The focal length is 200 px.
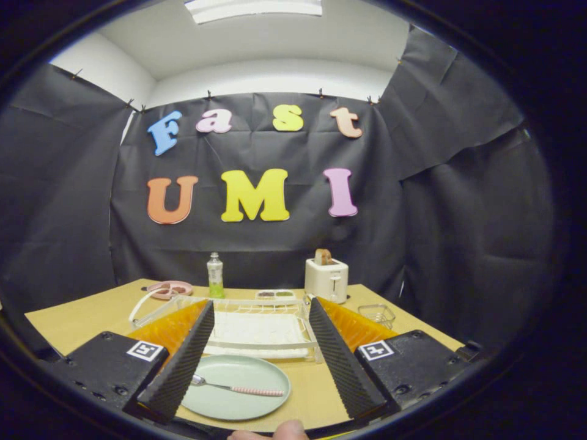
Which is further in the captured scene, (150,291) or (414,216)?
(414,216)

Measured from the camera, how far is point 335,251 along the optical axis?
41.19 inches

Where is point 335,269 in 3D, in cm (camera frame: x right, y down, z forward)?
(14.9, 19.0, 64.4)

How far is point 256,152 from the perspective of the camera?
105.0 centimetres

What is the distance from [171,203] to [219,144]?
1.577 feet

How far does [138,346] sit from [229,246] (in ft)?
3.14

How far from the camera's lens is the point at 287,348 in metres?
0.28

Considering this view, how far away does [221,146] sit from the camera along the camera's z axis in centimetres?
101.0

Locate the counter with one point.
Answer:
(81, 318)

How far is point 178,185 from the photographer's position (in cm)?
94.4

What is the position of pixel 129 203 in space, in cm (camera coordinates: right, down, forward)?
(-92.1, -12.1, 83.3)

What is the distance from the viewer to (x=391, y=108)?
3.253 ft

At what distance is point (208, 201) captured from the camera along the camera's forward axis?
0.97 metres

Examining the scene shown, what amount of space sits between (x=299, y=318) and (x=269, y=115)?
4.104 ft

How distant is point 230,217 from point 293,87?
3.917 feet

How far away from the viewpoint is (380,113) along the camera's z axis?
45.18 inches

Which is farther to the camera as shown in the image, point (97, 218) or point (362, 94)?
point (362, 94)

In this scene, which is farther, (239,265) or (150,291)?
(239,265)

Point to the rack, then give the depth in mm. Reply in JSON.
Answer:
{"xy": [258, 333], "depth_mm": 409}
